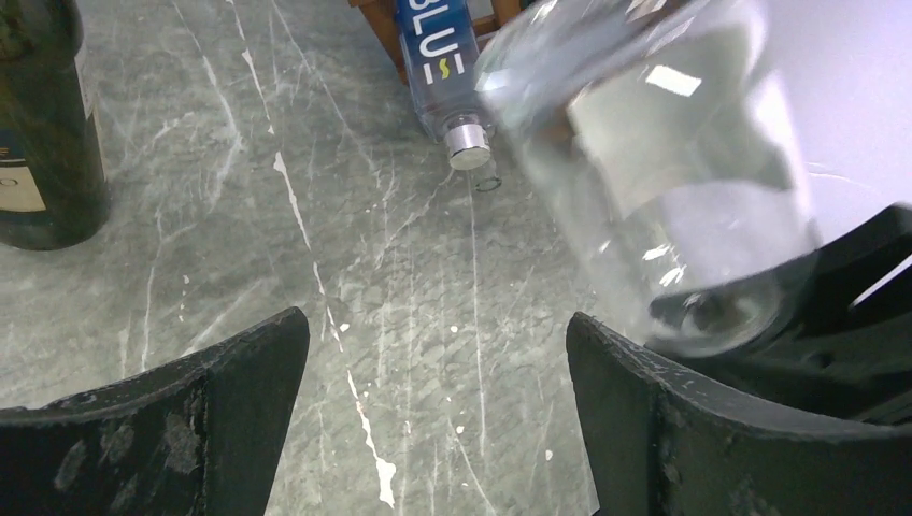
How far would the fingers have to move in a straight line to touch the blue-labelled bottle at column 438, row 42? Tell me briefly.
Answer: I estimate 28.3 centimetres.
distance left right from fingers to the dark green wine bottle at column 52, row 172? Tell me briefly.
Answer: About 21.0 centimetres to the left.
Along the approach direction, how far is the dark green wine bottle at column 52, row 172 past the fingertips? Tell me briefly.
Answer: Approximately 10.8 centimetres.
